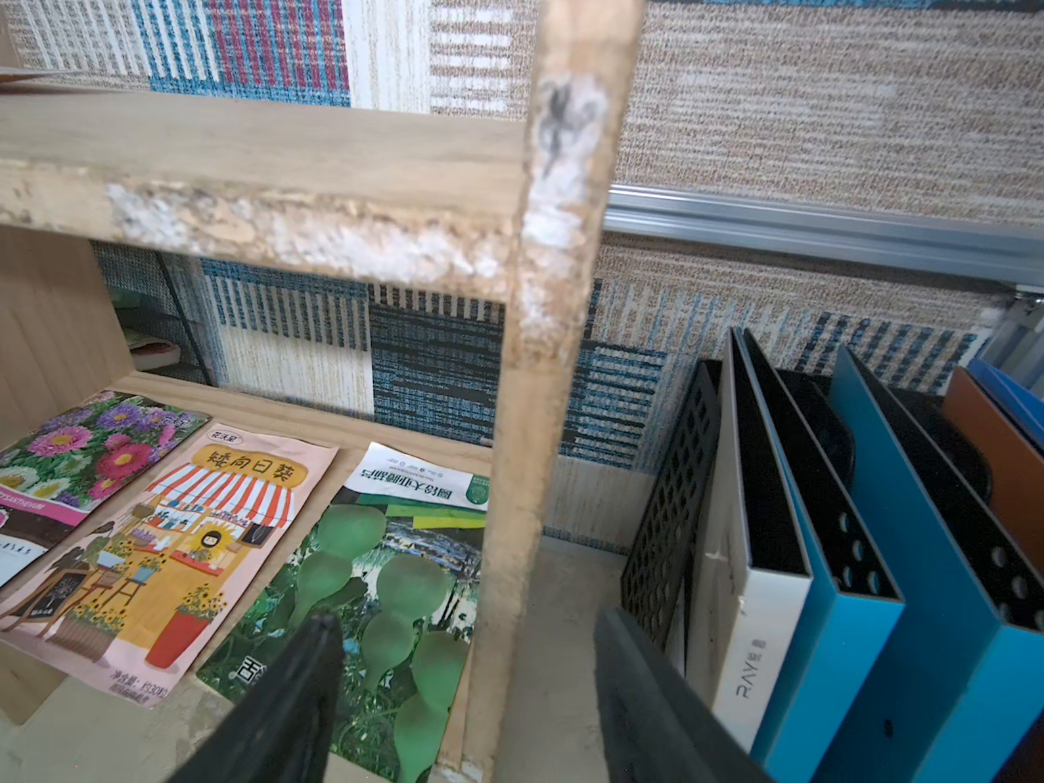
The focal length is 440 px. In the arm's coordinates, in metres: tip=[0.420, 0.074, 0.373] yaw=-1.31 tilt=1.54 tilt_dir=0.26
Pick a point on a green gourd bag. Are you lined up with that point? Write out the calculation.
Green gourd bag: at (384, 594)
Spot straight below the gripper: below the image
Offset right in the image ≈ -0.041 m
Offset up in the image ≈ 0.108 m
Image right, in the arm's axes = (cos(yaw), sin(yaw)) = (cos(-1.31), sin(-1.31)) = (0.258, -0.966)
Image up, in the arm's axes = (-sin(yaw), cos(yaw)) = (0.966, 0.258)
Move = offset right * image right + offset up * image up = -0.041 * (0.258, -0.966) + 0.108 * (0.966, 0.258) = (0.094, 0.067) m
Target = tip + move = (0.420, 0.074) + (0.094, 0.067) = (0.514, 0.141) m
Length of the move = sqrt(0.094^2 + 0.067^2) = 0.115 m
Lined up (within 0.02 m)? 0.115 >= 0.02, so no
